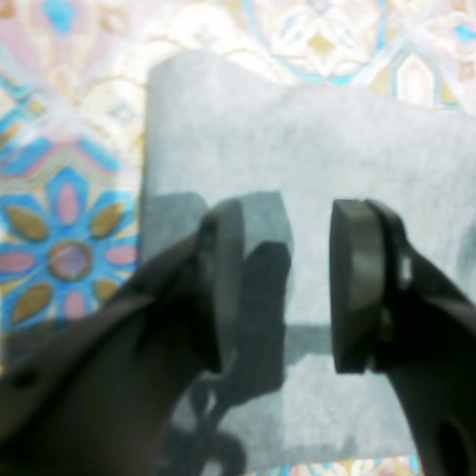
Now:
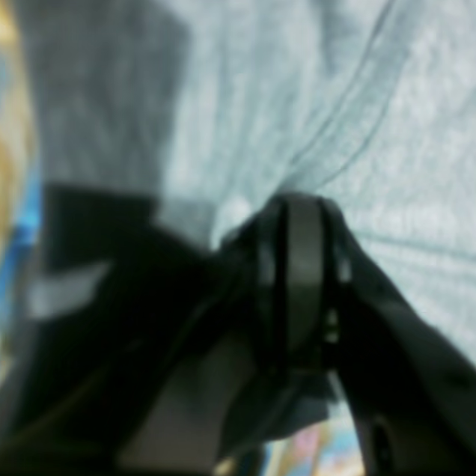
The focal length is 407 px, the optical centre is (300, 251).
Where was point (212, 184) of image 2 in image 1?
[306, 235]
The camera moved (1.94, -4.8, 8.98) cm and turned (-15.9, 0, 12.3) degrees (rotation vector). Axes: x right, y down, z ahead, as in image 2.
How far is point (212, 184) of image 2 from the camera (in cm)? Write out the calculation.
In image 1: (306, 235)
Lens distortion: small
Without the rotation = (306, 235) rotated by (15.9, 0, -12.3) degrees = (290, 117)
Disparity in x = 290 − 212 = 78 px
Pixels from centre = 290 − 300 = -10 px
Depth = (focal length × move right − pixels from centre × move ahead) / disparity = (407 × 1.94 − (-10) × 8.98) / 78 = (789.58 − (-89.8)) / 78 = 879.38 / 78 = 11.3 cm
